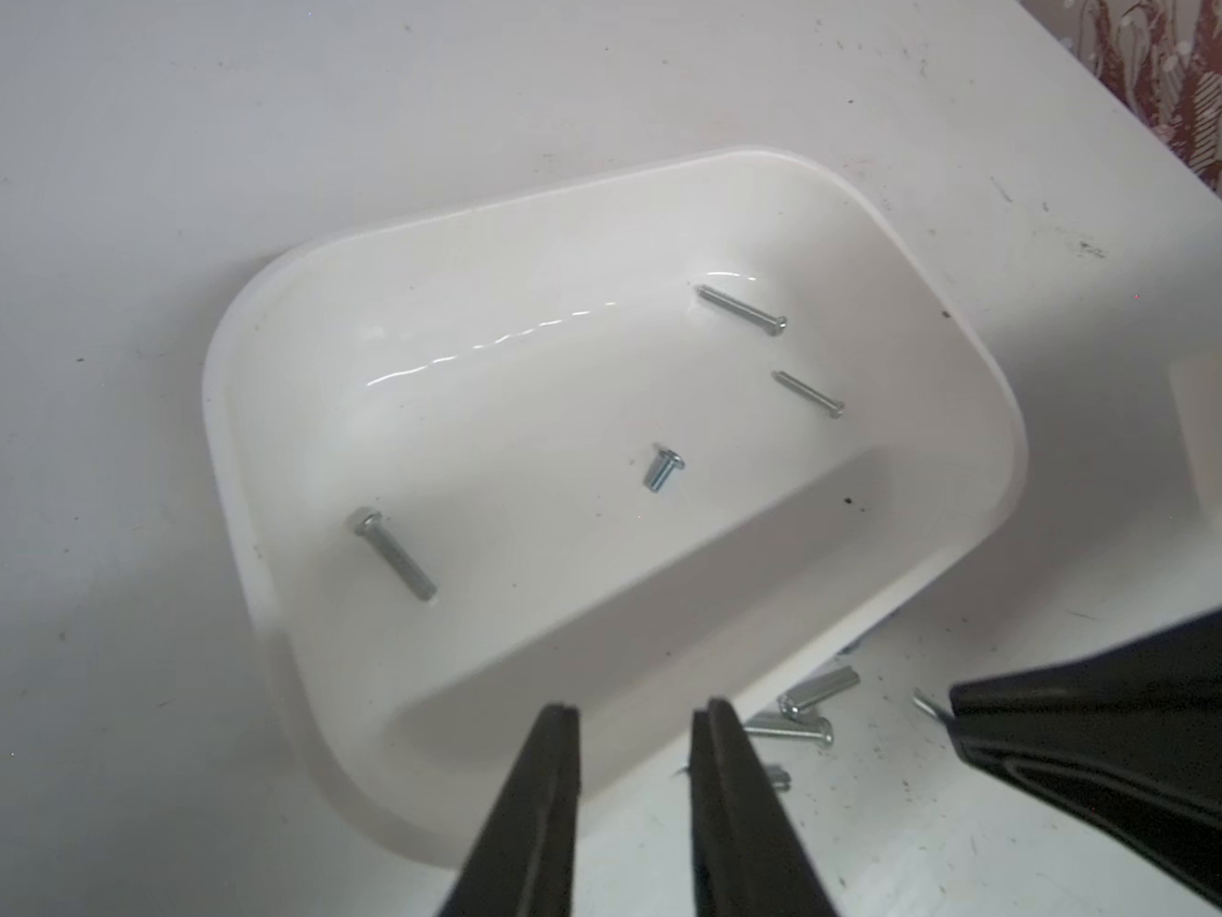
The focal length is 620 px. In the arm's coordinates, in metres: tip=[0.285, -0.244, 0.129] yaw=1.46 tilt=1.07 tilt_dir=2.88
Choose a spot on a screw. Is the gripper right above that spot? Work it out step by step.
Screw: at (715, 296)
Spot straight below the gripper: (538, 766)
Gap right in the picture ≈ 0.068 m
Gap up in the picture ≈ 0.182 m
Picture right, in the arm's axes = (cos(yaw), sin(yaw)) = (cos(1.46), sin(1.46)) = (0.111, 0.994)
Picture up, in the arm's axes = (-sin(yaw), cos(yaw)) = (-0.994, 0.111)
Move = gap right × picture right + gap up × picture up = 0.068 × (0.111, 0.994) + 0.182 × (-0.994, 0.111) = (-0.173, 0.088) m
Goal = tip + move = (0.285, -0.244) + (-0.173, 0.088) = (0.112, -0.156) m
Length of the move = √((-0.173)² + 0.088²) = 0.194 m
Lined up (within 0.02 m)? 0.194 ≥ 0.02, so no
